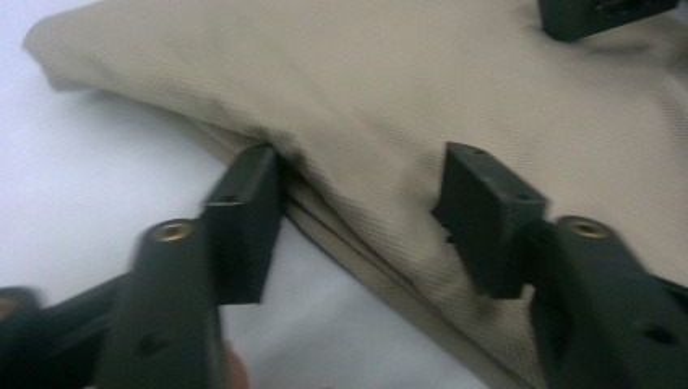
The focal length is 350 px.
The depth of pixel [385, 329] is 0.094 metres.
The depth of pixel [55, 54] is 0.091 metres.
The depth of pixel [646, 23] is 0.149 metres.
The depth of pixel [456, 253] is 0.088 metres.
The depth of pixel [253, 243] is 0.070 metres.
